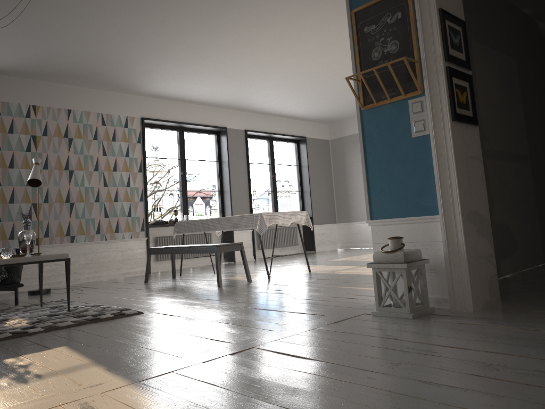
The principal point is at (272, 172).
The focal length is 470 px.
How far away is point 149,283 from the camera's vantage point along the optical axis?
619 cm

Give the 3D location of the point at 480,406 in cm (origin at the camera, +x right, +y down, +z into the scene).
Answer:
(64, 72, 145)

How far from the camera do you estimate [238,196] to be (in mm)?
9261

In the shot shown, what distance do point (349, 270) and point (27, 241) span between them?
3.60 meters

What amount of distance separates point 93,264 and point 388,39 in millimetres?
5684

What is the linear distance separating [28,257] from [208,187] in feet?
142

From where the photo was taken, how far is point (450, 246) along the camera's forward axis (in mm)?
2932

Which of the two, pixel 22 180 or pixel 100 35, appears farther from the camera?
pixel 22 180

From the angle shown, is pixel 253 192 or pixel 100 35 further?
pixel 253 192

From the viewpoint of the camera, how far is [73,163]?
713 cm

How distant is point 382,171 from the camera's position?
3.35m

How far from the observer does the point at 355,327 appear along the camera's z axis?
2653mm

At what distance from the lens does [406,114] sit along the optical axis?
3224mm

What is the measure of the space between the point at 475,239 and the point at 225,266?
568 cm

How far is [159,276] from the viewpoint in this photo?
706cm

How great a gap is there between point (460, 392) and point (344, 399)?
385 mm

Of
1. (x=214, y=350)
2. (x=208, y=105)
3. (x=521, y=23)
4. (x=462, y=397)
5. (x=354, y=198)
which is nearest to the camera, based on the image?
(x=462, y=397)

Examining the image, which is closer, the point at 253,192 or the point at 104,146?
the point at 104,146

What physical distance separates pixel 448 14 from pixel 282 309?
2352 mm

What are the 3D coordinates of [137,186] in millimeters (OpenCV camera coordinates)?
(-2235, 238, 7800)

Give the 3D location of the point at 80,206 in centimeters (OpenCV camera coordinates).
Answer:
(-290, 51, 711)

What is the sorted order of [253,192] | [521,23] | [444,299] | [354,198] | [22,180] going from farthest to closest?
[253,192], [354,198], [22,180], [521,23], [444,299]

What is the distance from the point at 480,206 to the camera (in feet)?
10.2
